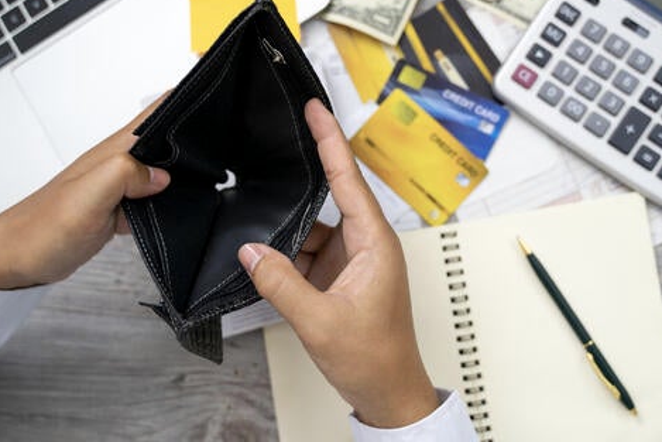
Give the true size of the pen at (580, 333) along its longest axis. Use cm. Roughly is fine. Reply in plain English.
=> Measured along its longest side, the pen at (580, 333) is about 14 centimetres.
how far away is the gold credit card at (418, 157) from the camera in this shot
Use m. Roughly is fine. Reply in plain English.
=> The estimated depth of the gold credit card at (418, 157) from the camera is 0.68 metres.
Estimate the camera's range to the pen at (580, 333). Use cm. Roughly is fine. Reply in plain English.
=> The range from the camera to the pen at (580, 333) is 65 centimetres.
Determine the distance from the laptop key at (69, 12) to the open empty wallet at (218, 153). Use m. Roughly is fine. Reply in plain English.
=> The laptop key at (69, 12) and the open empty wallet at (218, 153) sit about 0.17 metres from each other.
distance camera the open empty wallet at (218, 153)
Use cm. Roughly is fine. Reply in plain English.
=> Measured from the camera, the open empty wallet at (218, 153) is 59 centimetres away.
